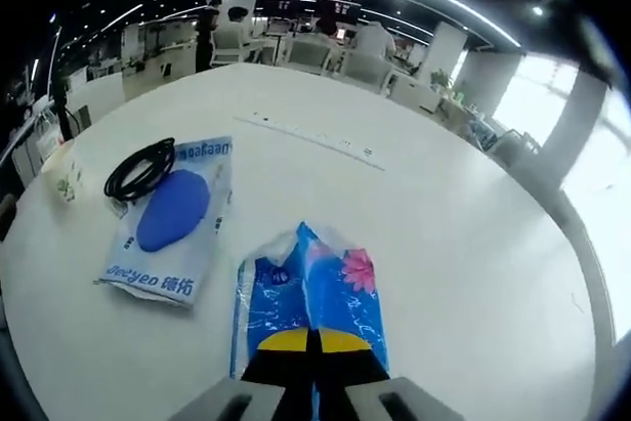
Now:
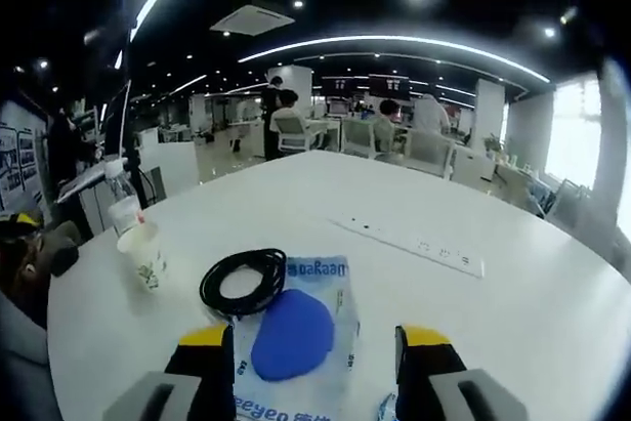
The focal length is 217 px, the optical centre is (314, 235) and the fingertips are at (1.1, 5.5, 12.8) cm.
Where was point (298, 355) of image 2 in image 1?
[174, 225]
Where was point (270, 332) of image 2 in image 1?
[154, 208]
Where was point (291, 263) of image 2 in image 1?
[182, 149]
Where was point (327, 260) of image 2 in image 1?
[212, 141]
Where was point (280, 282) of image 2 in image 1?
[170, 166]
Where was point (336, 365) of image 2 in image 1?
[206, 229]
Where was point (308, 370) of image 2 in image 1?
[181, 237]
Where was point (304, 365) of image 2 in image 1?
[178, 233]
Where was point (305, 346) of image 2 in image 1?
[181, 216]
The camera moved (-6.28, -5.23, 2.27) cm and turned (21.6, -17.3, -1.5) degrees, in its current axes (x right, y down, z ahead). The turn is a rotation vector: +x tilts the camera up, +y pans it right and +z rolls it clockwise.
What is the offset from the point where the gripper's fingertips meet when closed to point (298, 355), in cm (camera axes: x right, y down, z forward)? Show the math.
Match in image 1: (174, 225)
Lens distortion: too large to triangulate
Depth: about 17.7 cm
Right of the camera: about -1.4 cm
Down from the camera: about 11.1 cm
Offset = (right, down, depth) - fingertips = (-1.4, 11.1, 17.7) - (1.1, 5.5, 12.8) = (-2.5, 5.6, 4.9) cm
Between the fingers? no
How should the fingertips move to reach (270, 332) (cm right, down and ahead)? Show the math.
Match in image 1: (154, 208)
Lens distortion: too large to triangulate
Depth: about 19.8 cm
Right of the camera: about -4.3 cm
Down from the camera: about 9.7 cm
Offset = (right, down, depth) - fingertips = (-4.3, 9.7, 19.8) - (1.1, 5.5, 12.8) = (-5.4, 4.2, 7.0) cm
Between the fingers? no
